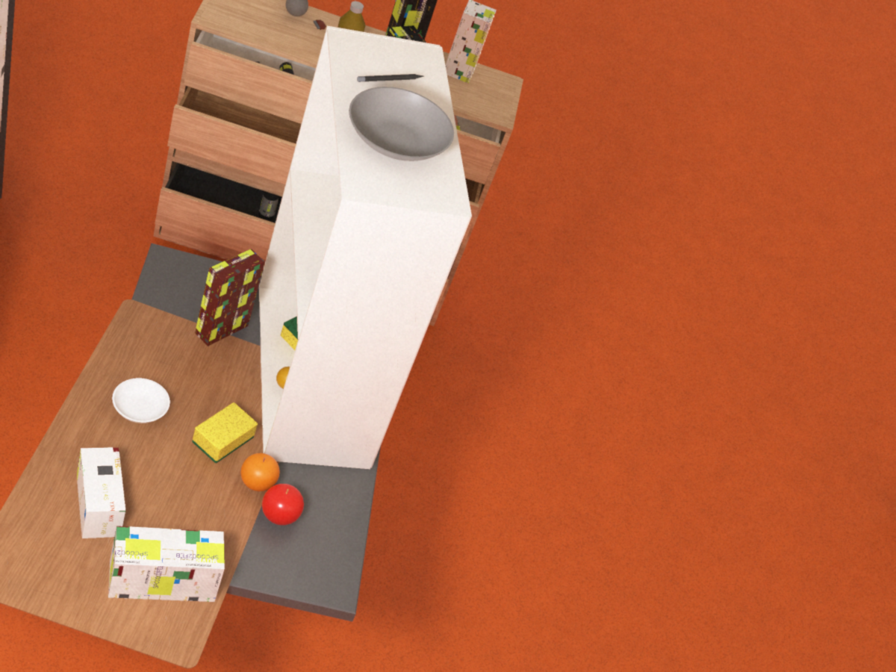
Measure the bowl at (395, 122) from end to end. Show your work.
Physical span ≈ 16.0 cm
Edge pixels: (350, 104), (450, 144)
Span in pixels = √((450 - 350)² + (144 - 104)²) = 108 px
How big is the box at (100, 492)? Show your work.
Physical span ≈ 14.1 cm
Edge pixels: (97, 448), (104, 537)
Span in pixels = √((104 - 97)² + (537 - 448)²) = 89 px
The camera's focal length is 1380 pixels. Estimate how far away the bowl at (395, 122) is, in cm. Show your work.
Depth = focal length × physical span / span in pixels = 1380 × 16.0 / 108 = 204.4 cm
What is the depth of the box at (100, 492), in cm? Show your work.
Depth = focal length × physical span / span in pixels = 1380 × 14.1 / 89 = 218.6 cm
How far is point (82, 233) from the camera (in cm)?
373.4
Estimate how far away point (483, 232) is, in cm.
420.6
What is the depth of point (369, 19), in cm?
480.9
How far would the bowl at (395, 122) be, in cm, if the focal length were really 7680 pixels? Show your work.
Depth = focal length × physical span / span in pixels = 7680 × 16.0 / 108 = 1137.8 cm
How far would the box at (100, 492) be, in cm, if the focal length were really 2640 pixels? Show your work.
Depth = focal length × physical span / span in pixels = 2640 × 14.1 / 89 = 418.2 cm
